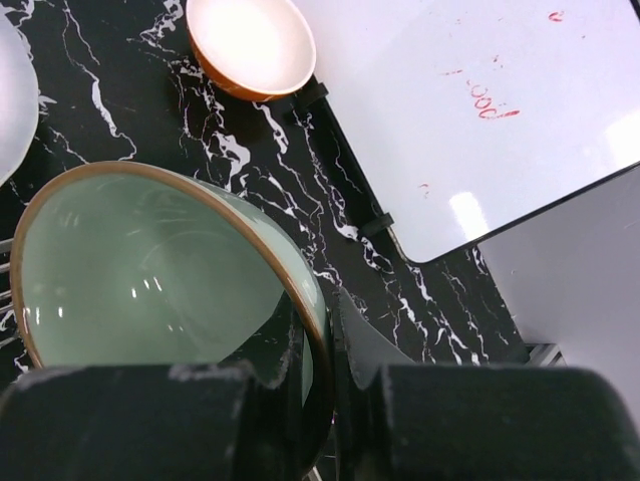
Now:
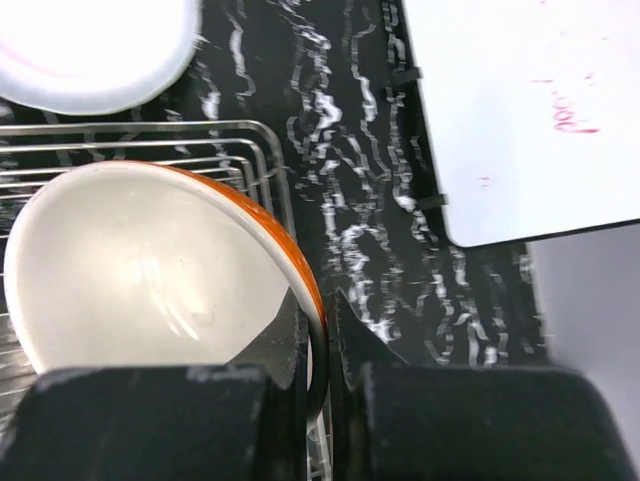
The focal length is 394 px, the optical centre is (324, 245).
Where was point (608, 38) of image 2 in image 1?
[502, 19]
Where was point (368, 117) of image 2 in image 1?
[282, 149]
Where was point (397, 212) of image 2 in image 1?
[344, 244]
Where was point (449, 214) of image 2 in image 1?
[396, 233]
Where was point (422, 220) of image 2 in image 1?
[370, 246]
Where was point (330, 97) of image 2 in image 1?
[231, 137]
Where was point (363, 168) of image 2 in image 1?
[293, 207]
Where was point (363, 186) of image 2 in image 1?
[301, 227]
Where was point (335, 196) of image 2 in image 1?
hidden
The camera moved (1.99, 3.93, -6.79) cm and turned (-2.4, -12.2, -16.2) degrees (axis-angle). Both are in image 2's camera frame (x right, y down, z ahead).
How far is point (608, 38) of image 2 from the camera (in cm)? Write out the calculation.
In image 1: (502, 19)
Lens distortion: small
Corrected for the turn = (502, 19) rotated by (2.4, 12.2, 16.2) degrees = (695, 42)
Shift in x = 695 - 608 = 87 px
Pixels from centre = 695 - 324 = 371 px
Depth = (focal length * move right - pixels from centre * move ahead) / shift = (394 * 1.99 - 371 * (-6.79)) / 87 = (784.06 - (-2519.09)) / 87 = 3303.15 / 87 = 38.0 cm
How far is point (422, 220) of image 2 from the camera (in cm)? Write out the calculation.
In image 1: (370, 246)
Lens distortion: small
Corrected for the turn = (370, 246) rotated by (2.4, 12.2, 16.2) degrees = (458, 255)
Shift in x = 458 - 422 = 36 px
Pixels from centre = 458 - 324 = 134 px
Depth = (focal length * move right - pixels from centre * move ahead) / shift = (394 * 1.99 - 134 * (-6.79)) / 36 = (784.06 - (-909.86)) / 36 = 1693.92 / 36 = 47.1 cm
